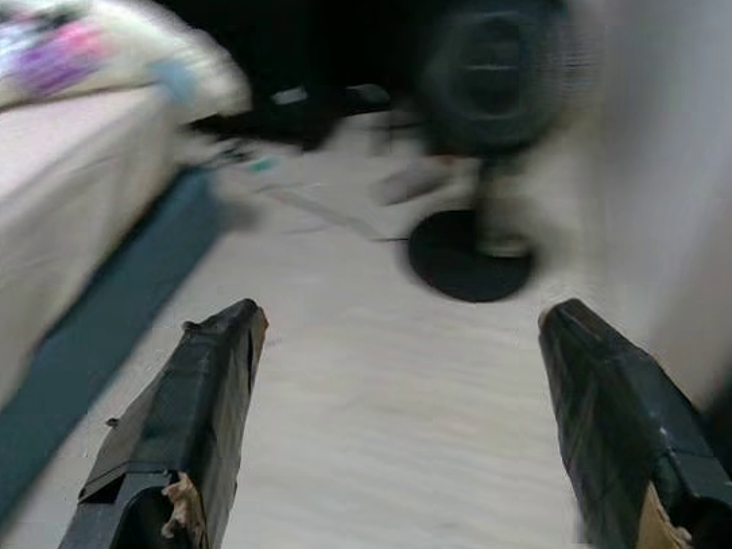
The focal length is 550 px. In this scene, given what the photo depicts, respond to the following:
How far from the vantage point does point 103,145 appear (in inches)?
34.86

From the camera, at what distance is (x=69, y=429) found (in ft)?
3.086

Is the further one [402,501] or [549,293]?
[549,293]

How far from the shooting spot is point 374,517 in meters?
0.860

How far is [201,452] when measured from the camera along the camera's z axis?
0.068 m

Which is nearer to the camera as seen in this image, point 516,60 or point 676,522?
point 676,522

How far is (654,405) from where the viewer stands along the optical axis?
74 millimetres

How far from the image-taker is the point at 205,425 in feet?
0.231

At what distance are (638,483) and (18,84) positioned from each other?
3.507 feet

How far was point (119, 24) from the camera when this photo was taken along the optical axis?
948 millimetres

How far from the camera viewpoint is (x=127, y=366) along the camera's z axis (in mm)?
1050

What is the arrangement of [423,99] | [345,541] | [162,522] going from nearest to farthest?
[162,522] → [345,541] → [423,99]

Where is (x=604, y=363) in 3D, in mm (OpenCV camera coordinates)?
(36, 13, 83)

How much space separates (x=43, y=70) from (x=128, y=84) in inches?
5.67

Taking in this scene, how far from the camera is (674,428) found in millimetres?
70

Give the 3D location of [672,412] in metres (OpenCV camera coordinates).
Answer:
(0.039, 0.018, 0.072)

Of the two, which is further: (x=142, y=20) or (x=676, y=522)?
(x=142, y=20)

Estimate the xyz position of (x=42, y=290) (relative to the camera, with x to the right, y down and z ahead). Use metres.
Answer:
(-0.494, 0.025, 0.814)

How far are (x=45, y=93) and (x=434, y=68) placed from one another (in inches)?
27.36

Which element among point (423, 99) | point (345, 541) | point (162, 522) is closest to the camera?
point (162, 522)

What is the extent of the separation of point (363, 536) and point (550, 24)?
2.860 ft
